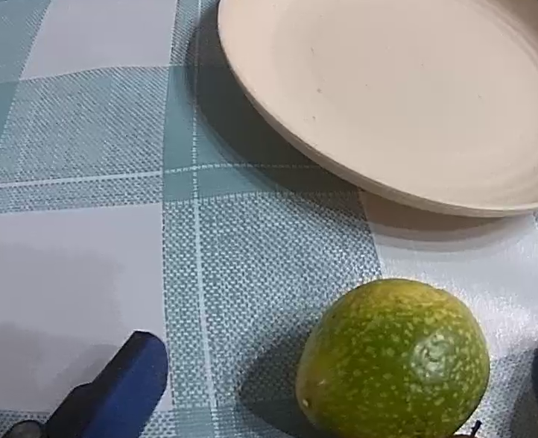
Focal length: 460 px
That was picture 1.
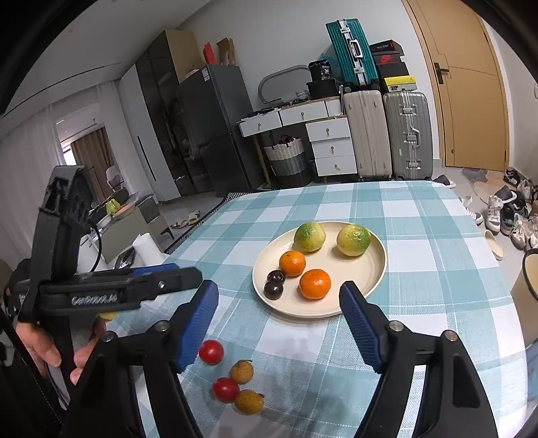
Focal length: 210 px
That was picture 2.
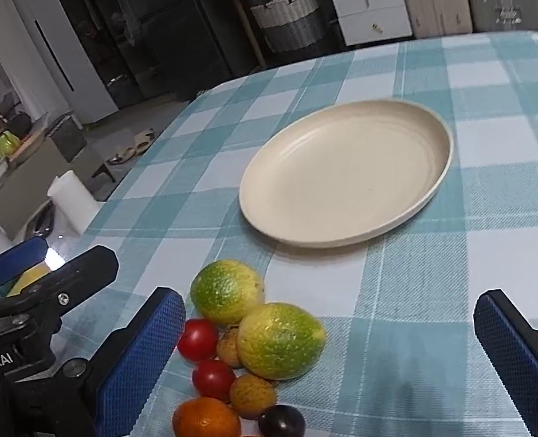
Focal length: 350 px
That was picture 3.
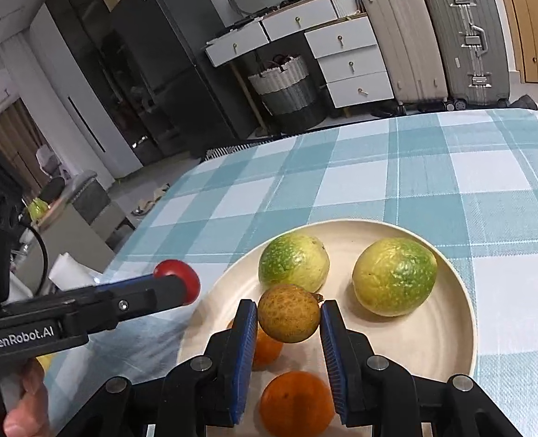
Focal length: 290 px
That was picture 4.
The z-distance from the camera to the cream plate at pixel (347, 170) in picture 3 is 33.2 centimeters.
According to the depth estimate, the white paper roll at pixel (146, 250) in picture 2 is 57.9 centimeters from the camera.
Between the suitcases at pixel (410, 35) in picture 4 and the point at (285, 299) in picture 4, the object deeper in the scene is the suitcases at pixel (410, 35) in picture 4.
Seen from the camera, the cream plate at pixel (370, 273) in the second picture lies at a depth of 27.6 centimeters.
